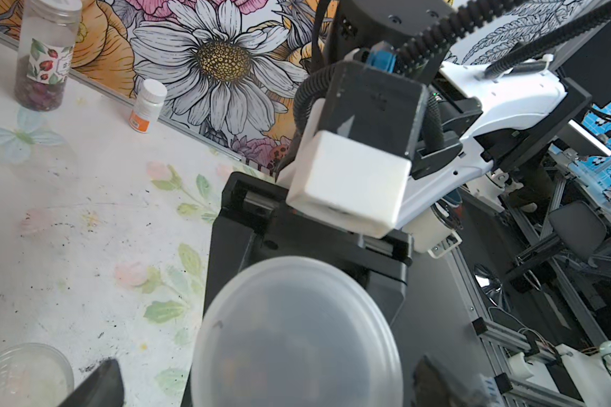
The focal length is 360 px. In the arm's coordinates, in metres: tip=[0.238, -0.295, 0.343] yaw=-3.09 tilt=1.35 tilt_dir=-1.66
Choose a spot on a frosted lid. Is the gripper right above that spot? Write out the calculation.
Frosted lid: pixel (296, 381)
Where the gripper would land: (274, 380)
Offset right in the image ≈ 0.003 m
Offset up in the image ≈ -0.002 m
Image right, in the arm's axes = (cos(yaw), sin(yaw)) = (cos(-3.09), sin(-3.09)) = (-0.999, -0.052)
Image up, in the arm's axes = (-sin(yaw), cos(yaw)) = (0.052, -0.999)
Move = offset right · image right + offset up · image up = 0.003 · (-0.999, -0.052) + (-0.002) · (0.052, -0.999) = (-0.003, 0.002) m
Goal = tip + move = (0.238, -0.295) + (-0.003, 0.002) = (0.235, -0.293) m
Distance to move = √((-0.003)² + 0.002²) = 0.004 m
Lined up (within 0.02 m)? 0.004 < 0.02, so yes
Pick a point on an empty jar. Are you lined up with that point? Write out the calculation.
Empty jar: pixel (16, 399)
Where the gripper would land: (274, 380)
Offset right in the image ≈ -0.062 m
Offset up in the image ≈ 0.034 m, ignoring height (the point only appears below the landing spot because of the viewpoint)
Image right, in the arm's axes = (cos(yaw), sin(yaw)) = (cos(-3.09), sin(-3.09)) = (-0.999, -0.052)
Image up, in the arm's axes = (-sin(yaw), cos(yaw)) = (0.052, -0.999)
Move = offset right · image right + offset up · image up = -0.062 · (-0.999, -0.052) + 0.034 · (0.052, -0.999) = (0.064, -0.031) m
Goal = tip + move = (0.238, -0.295) + (0.064, -0.031) = (0.302, -0.326) m
Distance to move = √(0.064² + (-0.031)²) = 0.071 m
Lined up (within 0.02 m)? 0.071 ≥ 0.02, so no
